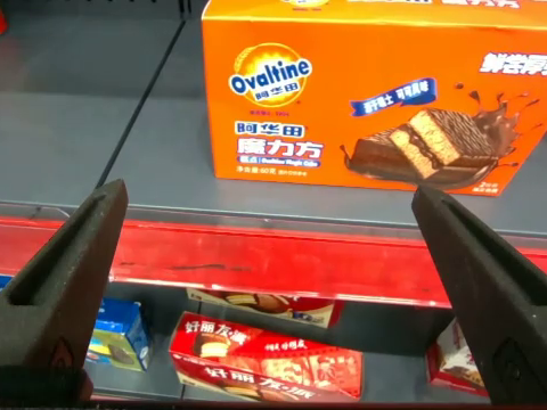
1. Give an estimate of the distance between the orange box at (384, 97) and the spot at (488, 104).
Looks like 5.0 centimeters.
2. How far back from the lens is the spot at (460, 106)?
The depth is 19.2 centimeters.
3. Please report the distance between the lens and the spot at (454, 35).
Estimated at 16.7 centimeters.
4. Which is more close to camera, the spot at (217, 31) or the spot at (157, 278)?
The spot at (217, 31) sits closer.
5. How far from the camera would you say the orange box at (384, 97) is?
It's about 19.0 centimeters away.
6. Distance between the spot at (263, 174) and the spot at (454, 35) please
The distance is about 12.1 centimeters.
7. What distance is the spot at (300, 267) from the camera at?
Looks like 22.0 centimeters.
